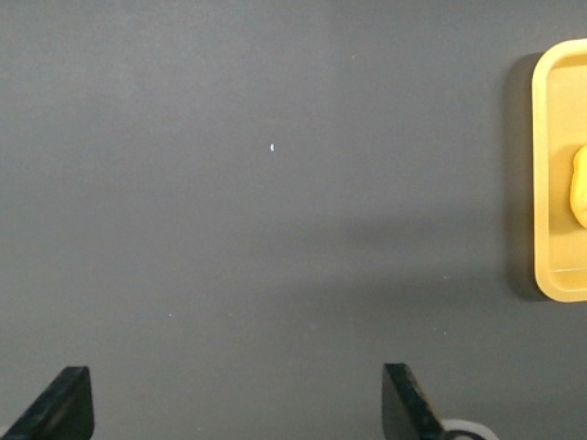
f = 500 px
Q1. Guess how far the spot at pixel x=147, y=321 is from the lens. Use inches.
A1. Approx. 21.9 inches.

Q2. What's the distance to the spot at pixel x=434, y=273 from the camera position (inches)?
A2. Approx. 21.8 inches.

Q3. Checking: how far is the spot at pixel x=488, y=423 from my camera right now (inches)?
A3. Approx. 23.4 inches.

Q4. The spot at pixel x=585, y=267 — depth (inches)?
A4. Approx. 21.9 inches.

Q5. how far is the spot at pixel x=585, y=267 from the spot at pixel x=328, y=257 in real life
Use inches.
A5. Approx. 11.0 inches.

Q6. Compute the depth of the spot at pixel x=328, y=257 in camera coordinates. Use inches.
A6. Approx. 21.5 inches.

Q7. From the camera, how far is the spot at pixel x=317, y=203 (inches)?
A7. Approx. 21.0 inches.

